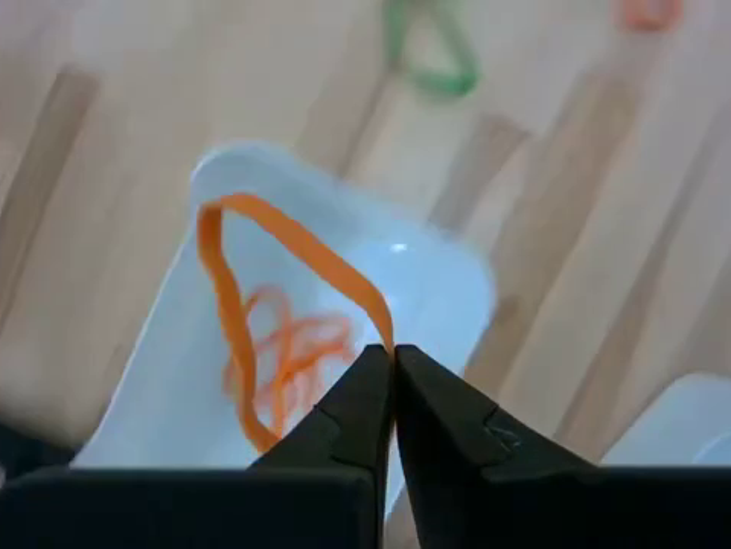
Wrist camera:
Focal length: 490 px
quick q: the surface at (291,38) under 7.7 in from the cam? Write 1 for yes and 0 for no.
0
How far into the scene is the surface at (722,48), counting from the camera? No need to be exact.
29 cm
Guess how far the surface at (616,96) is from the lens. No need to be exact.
29 cm
